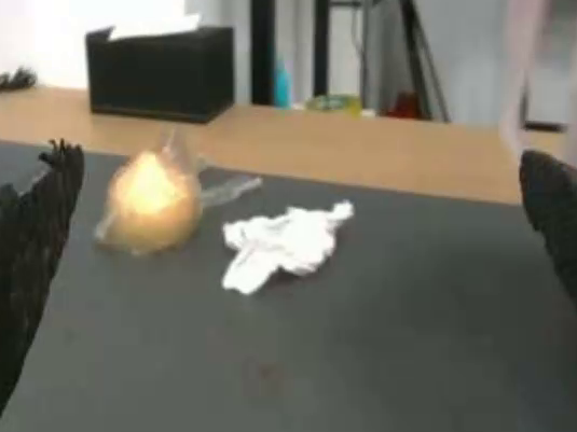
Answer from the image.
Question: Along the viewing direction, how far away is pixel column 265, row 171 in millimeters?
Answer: 609

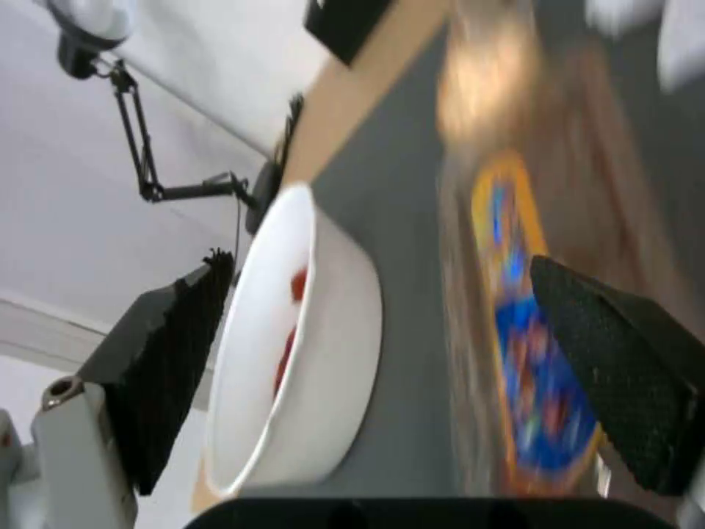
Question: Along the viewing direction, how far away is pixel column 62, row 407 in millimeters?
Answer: 66

